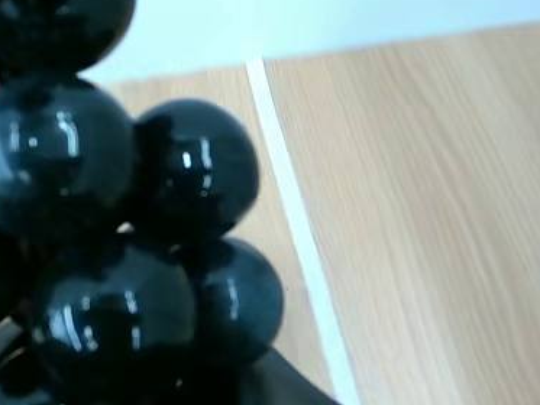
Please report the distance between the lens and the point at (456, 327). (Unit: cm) around 34.0 cm
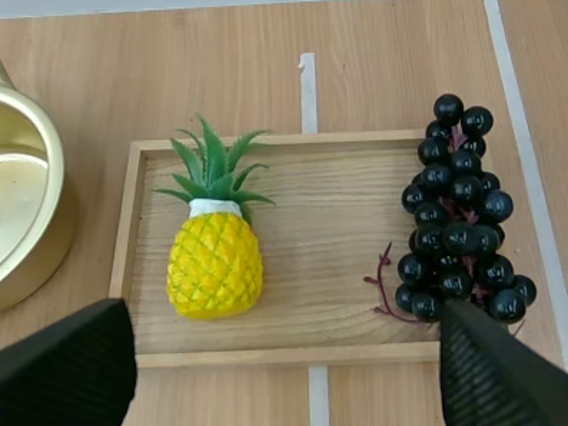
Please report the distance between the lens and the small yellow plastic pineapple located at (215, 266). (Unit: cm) around 32.8 cm
